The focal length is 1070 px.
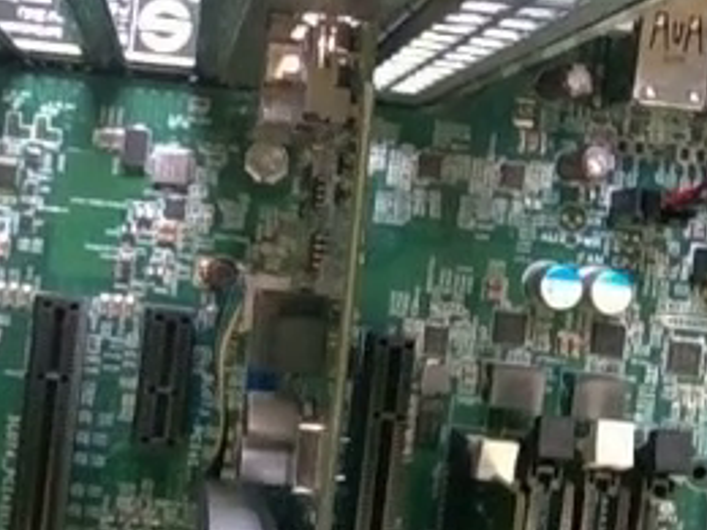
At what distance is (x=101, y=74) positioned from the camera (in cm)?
19.9

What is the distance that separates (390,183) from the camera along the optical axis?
0.210 meters

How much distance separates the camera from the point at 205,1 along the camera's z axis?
0.437 feet

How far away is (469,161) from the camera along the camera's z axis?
0.212 metres

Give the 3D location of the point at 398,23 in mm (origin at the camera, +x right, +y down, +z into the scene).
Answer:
(5, -31, 139)

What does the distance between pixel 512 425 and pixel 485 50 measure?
0.088 meters

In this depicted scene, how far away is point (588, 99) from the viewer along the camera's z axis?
0.213 metres

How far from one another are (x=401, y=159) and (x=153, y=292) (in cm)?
5.4

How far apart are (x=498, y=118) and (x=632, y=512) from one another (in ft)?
0.254

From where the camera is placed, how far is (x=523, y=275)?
0.214m

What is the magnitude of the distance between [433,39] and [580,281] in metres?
0.078

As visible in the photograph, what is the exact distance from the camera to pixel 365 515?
0.204 meters

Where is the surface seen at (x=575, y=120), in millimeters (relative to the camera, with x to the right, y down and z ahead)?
(41, -28, 214)

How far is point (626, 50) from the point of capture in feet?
0.664

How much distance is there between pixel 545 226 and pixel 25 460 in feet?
0.356

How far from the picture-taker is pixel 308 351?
0.146 meters

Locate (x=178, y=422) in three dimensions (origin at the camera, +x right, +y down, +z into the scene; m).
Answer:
(-0.033, 0.029, 0.199)

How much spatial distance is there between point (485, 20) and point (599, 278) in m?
0.088
